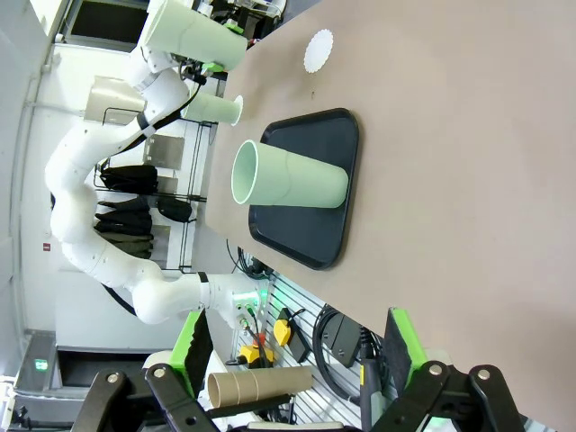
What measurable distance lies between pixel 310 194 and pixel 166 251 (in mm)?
4068

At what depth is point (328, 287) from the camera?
508mm

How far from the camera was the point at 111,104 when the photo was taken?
3.575m

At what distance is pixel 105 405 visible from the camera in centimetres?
7.5

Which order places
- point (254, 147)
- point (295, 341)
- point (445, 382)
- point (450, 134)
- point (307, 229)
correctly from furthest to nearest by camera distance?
point (295, 341)
point (307, 229)
point (254, 147)
point (450, 134)
point (445, 382)

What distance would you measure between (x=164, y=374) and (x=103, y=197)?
423.2cm

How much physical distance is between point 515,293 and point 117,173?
402.5cm

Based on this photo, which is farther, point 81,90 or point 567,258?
point 81,90

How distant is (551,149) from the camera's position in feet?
0.756

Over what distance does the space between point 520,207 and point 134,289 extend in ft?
2.951

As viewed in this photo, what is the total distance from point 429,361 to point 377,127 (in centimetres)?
39.7

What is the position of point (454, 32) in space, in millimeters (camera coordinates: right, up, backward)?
(208, 240, -322)

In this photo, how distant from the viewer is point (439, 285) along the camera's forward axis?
0.336 metres

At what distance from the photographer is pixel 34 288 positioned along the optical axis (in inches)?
138.28

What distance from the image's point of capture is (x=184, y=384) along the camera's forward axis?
97mm

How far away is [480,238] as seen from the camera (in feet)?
0.979

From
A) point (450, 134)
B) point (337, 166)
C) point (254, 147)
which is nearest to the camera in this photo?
point (450, 134)

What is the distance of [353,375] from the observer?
2.085 feet

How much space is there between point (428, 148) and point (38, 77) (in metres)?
4.716

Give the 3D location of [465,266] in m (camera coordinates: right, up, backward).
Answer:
(0.187, -0.045, -0.309)

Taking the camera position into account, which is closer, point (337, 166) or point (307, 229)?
point (337, 166)

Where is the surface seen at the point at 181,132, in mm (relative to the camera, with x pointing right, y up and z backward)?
(-1384, 1180, -3943)

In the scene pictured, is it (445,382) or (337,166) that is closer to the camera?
(445,382)
